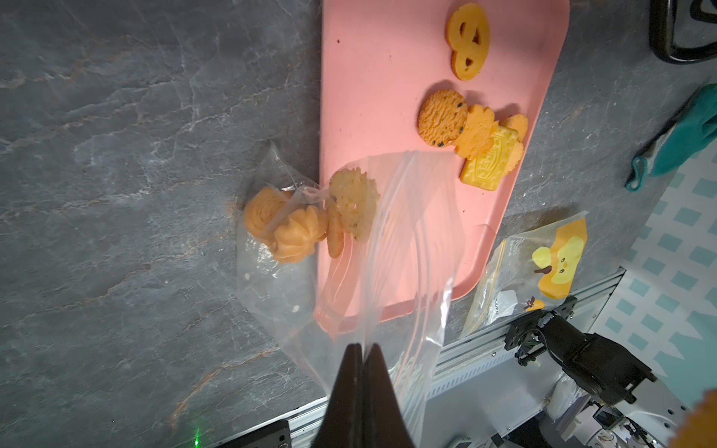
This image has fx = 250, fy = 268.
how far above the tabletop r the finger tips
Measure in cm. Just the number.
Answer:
13.0
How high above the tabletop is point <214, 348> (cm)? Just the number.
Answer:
0.0
